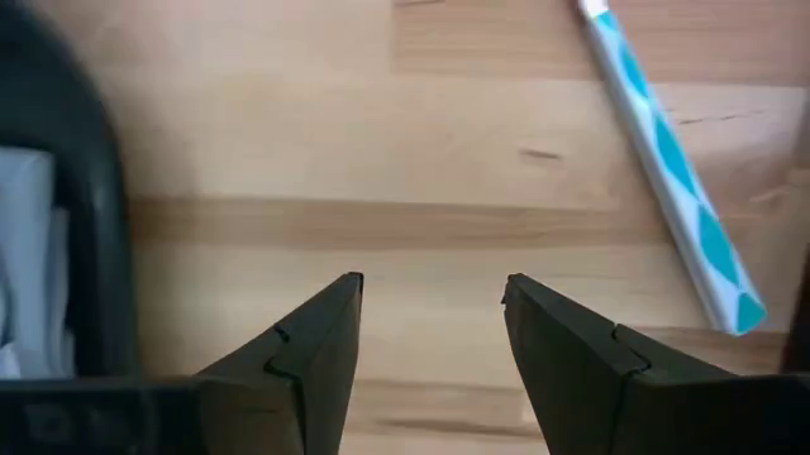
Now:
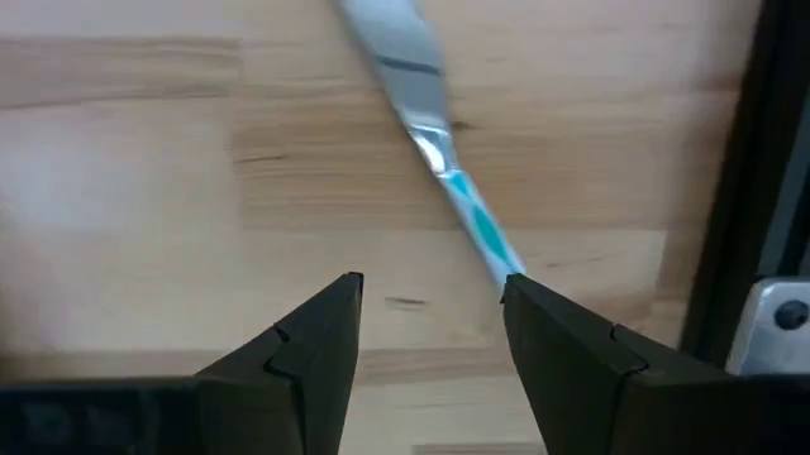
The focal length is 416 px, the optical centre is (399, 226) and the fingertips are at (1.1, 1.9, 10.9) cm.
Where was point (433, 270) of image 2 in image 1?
[570, 123]
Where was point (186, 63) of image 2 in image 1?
out of view
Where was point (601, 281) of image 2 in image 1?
[736, 140]
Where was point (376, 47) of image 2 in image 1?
out of view
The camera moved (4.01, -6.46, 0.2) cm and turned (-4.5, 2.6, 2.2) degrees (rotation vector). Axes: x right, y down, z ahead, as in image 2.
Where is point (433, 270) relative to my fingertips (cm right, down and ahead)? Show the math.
In image 1: (570, 123)
Lens distortion: small
Without the rotation = (570, 123) rotated by (4.5, -2.6, -2.2) degrees = (547, 83)
Disparity in y = 83 − 270 = -187 px
Pixels from centre = 83 − 226 = -143 px
Depth = (focal length × move down − pixels from centre × move ahead) / disparity = (416 × (-6.46) − (-143) × 0.2) / (-187) = (-2687.36 − (-28.6)) / (-187) = -2658.76 / (-187) = 14.2 cm
Right of the camera = (x − centre x) × depth / focal length = (433 − 399) × 14.2 / 416 = 1.2 cm
Down from the camera = (y − centre y) × depth / focal length = (270 − 226) × 14.2 / 416 = 1.5 cm
Offset = (right, down, depth) − fingertips = (1.2, 1.5, 14.2) − (1.1, 1.9, 10.9) = (0.1, -0.4, 3.3) cm
Would closing now pinch that exact spot? no
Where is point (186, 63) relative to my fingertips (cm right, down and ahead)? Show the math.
In image 1: out of view, so can't triangulate
Depth ≈ 12.0 cm
Right of the camera = (x − centre x) × depth / focal length = (186 − 399) × 12.0 / 416 = -6.1 cm
Down from the camera = (y − centre y) × depth / focal length = (63 − 226) × 12.0 / 416 = -4.7 cm
Offset = (right, down, depth) − fingertips = (-6.1, -4.7, 12.0) − (1.1, 1.9, 10.9) = (-7.2, -6.6, 1.1) cm
Would closing now pinch that exact spot? no
